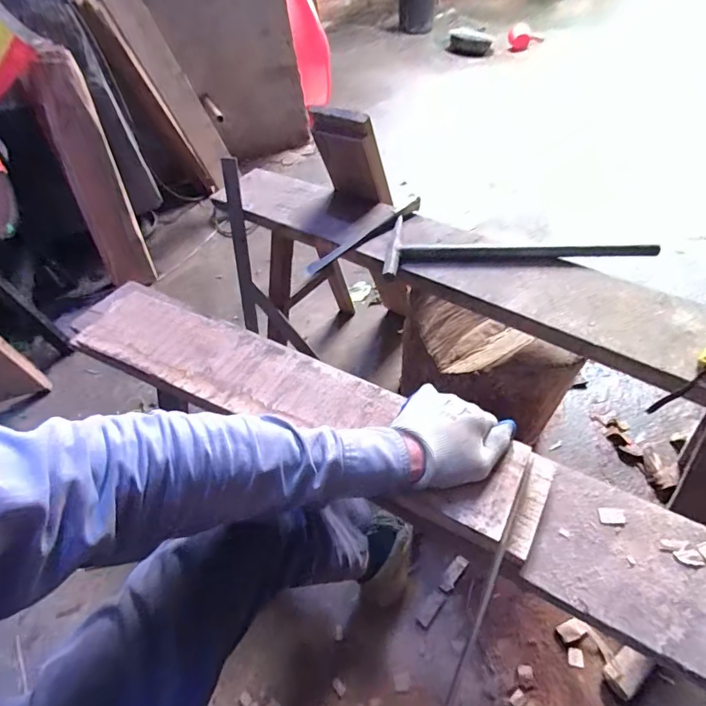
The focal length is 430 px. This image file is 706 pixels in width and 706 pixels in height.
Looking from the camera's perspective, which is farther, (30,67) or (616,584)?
(30,67)

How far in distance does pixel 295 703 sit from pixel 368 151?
0.960 meters

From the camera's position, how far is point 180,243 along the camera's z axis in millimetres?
1692

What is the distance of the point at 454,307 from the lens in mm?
846

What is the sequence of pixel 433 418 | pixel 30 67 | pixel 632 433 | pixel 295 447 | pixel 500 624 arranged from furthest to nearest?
pixel 30 67
pixel 632 433
pixel 500 624
pixel 433 418
pixel 295 447

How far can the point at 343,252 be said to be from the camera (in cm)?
76.7

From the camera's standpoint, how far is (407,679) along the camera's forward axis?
2.411 ft

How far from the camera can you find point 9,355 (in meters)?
1.128

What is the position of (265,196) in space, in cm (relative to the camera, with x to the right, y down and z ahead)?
(-20.0, -35.7, 98.6)

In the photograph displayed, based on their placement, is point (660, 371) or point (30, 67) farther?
point (30, 67)

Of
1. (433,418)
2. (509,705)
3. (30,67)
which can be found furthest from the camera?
(30,67)

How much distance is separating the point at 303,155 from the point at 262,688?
1883mm

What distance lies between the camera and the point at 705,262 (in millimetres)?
1370

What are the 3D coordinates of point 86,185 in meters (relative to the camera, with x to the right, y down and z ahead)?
(-0.840, -0.527, 1.360)

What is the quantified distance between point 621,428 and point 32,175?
5.838ft

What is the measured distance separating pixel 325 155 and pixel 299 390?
1.663ft

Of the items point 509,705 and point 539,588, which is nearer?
point 539,588

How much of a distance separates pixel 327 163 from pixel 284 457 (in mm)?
652

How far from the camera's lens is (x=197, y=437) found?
342 mm

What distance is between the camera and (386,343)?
4.162 ft

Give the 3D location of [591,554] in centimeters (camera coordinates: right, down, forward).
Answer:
(22.4, 19.0, 40.6)

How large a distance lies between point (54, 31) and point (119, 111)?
0.265 meters

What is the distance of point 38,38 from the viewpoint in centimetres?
109.2
